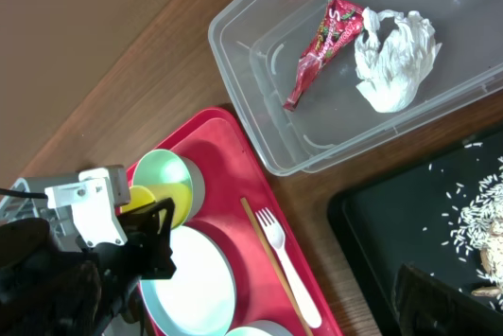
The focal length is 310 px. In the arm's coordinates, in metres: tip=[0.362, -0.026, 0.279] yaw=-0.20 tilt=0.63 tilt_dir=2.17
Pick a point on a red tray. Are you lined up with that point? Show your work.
Red tray: pixel (209, 141)
Going straight down, the gripper lands at: (365, 194)
Offset right in the image ≈ -0.218 m
Offset up in the image ≈ 0.067 m
Image right, in the arm's axes = (cos(yaw), sin(yaw)) = (cos(-0.20), sin(-0.20)) = (0.980, -0.199)
Image up, in the arm's axes = (-sin(yaw), cos(yaw)) = (0.199, 0.980)
Move = offset right × image right + offset up × image up = -0.218 × (0.980, -0.199) + 0.067 × (0.199, 0.980) = (-0.200, 0.109) m
Target = tip + move = (0.362, -0.026) + (-0.200, 0.109) = (0.162, 0.083) m
Distance to move = √((-0.200)² + 0.109²) = 0.228 m
Lined up (within 0.02 m)? 0.228 ≥ 0.02, so no
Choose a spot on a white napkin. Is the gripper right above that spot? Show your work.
White napkin: pixel (392, 70)
Going straight down, the gripper lands at: (365, 194)
Offset right in the image ≈ 0.029 m
Offset up in the image ≈ 0.126 m
Image right, in the arm's axes = (cos(yaw), sin(yaw)) = (cos(-0.20), sin(-0.20)) = (0.980, -0.199)
Image up, in the arm's axes = (-sin(yaw), cos(yaw)) = (0.199, 0.980)
Move = offset right × image right + offset up × image up = 0.029 × (0.980, -0.199) + 0.126 × (0.199, 0.980) = (0.053, 0.118) m
Target = tip + move = (0.362, -0.026) + (0.053, 0.118) = (0.415, 0.092) m
Distance to move = √(0.053² + 0.118²) = 0.129 m
Lined up (within 0.02 m)? 0.129 ≥ 0.02, so no
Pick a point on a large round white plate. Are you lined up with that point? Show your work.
Large round white plate: pixel (190, 301)
Going straight down, the gripper lands at: (365, 194)
Offset right in the image ≈ -0.255 m
Offset up in the image ≈ -0.179 m
Image right, in the arm's axes = (cos(yaw), sin(yaw)) = (cos(-0.20), sin(-0.20)) = (0.980, -0.199)
Image up, in the arm's axes = (-sin(yaw), cos(yaw)) = (0.199, 0.980)
Move = offset right × image right + offset up × image up = -0.255 × (0.980, -0.199) + (-0.179) × (0.199, 0.980) = (-0.286, -0.125) m
Target = tip + move = (0.362, -0.026) + (-0.286, -0.125) = (0.076, -0.151) m
Distance to move = √((-0.286)² + (-0.125)²) = 0.312 m
Lined up (within 0.02 m)? 0.312 ≥ 0.02, so no
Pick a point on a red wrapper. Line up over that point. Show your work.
Red wrapper: pixel (339, 27)
Going straight down, the gripper lands at: (365, 194)
Offset right in the image ≈ -0.025 m
Offset up in the image ≈ 0.187 m
Image right, in the arm's axes = (cos(yaw), sin(yaw)) = (cos(-0.20), sin(-0.20)) = (0.980, -0.199)
Image up, in the arm's axes = (-sin(yaw), cos(yaw)) = (0.199, 0.980)
Move = offset right × image right + offset up × image up = -0.025 × (0.980, -0.199) + 0.187 × (0.199, 0.980) = (0.013, 0.188) m
Target = tip + move = (0.362, -0.026) + (0.013, 0.188) = (0.375, 0.162) m
Distance to move = √(0.013² + 0.188²) = 0.188 m
Lined up before the move (within 0.02 m)? 0.188 ≥ 0.02, so no
